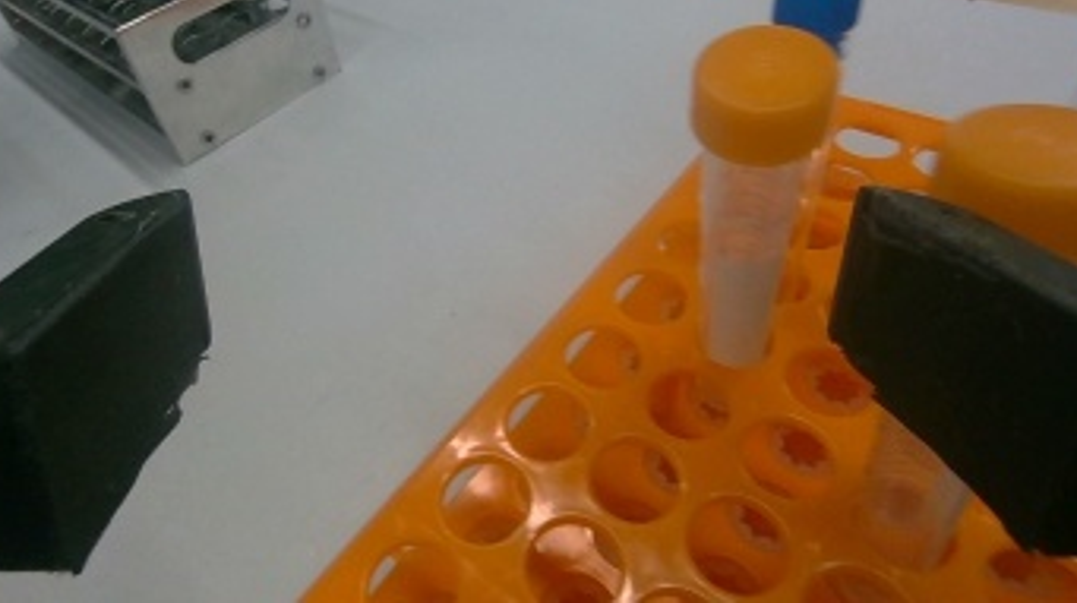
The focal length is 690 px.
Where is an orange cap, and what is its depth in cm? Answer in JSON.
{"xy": [765, 71], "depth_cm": 10.1}
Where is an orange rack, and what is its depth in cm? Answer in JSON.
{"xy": [639, 475], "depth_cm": 14.6}
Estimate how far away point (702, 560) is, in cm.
13.2
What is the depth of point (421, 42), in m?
0.392
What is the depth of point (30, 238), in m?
0.309
